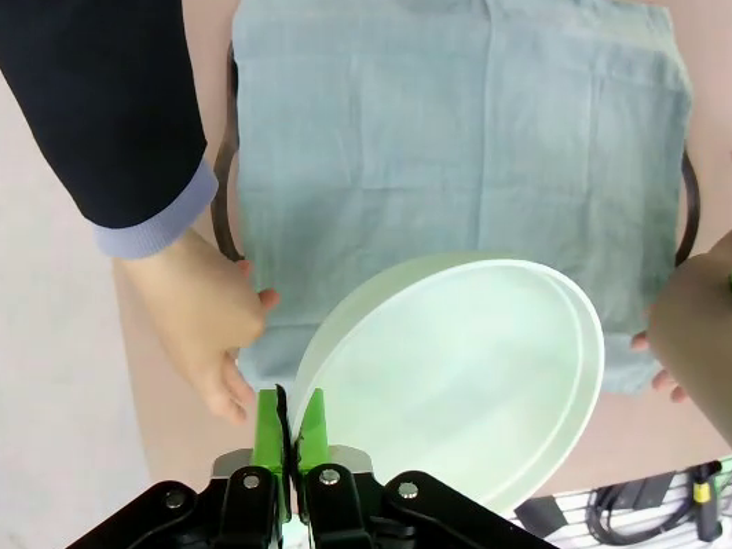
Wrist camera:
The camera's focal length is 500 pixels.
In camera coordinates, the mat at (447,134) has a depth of 39.2 centimeters.
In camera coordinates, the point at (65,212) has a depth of 118.0 centimeters.
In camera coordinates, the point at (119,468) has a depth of 137.6 centimeters.
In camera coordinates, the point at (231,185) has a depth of 38.1 centimeters.
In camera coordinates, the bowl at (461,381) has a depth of 17.3 centimeters.
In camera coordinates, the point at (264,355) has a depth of 41.2 centimeters.
